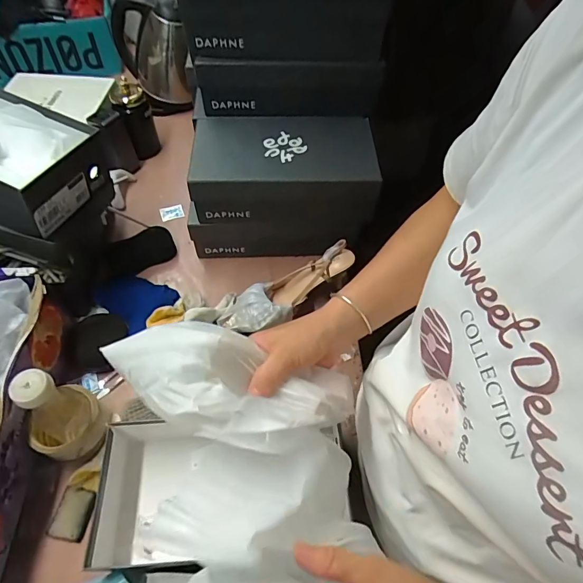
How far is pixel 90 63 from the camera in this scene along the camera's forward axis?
1.05 m

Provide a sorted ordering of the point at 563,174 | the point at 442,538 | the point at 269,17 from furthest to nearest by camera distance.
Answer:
the point at 269,17
the point at 442,538
the point at 563,174

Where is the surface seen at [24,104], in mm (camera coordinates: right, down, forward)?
(-380, -265, 593)

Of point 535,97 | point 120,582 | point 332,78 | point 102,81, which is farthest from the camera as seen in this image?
point 102,81

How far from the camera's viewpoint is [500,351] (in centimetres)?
25.0

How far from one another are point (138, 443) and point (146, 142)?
62.0 cm

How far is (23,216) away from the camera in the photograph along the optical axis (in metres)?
0.55

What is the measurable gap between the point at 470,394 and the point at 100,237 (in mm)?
640

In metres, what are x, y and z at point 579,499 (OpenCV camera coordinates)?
(0.139, 0.101, 0.201)

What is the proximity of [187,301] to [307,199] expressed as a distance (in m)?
0.26

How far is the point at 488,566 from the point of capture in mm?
335

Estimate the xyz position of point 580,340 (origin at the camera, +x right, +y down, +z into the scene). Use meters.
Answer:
(0.146, 0.025, 0.211)

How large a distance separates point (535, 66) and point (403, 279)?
21.4 centimetres

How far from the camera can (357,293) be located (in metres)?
0.43

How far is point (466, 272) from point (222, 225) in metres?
0.50

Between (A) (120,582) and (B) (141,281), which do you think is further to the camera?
(B) (141,281)

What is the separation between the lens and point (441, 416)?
0.29 m

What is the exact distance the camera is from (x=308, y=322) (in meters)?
0.42

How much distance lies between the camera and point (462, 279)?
0.28 metres

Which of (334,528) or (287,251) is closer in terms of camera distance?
(334,528)

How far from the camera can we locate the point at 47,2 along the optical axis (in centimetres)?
93.6

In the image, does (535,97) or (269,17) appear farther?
(269,17)

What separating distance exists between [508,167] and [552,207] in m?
0.05
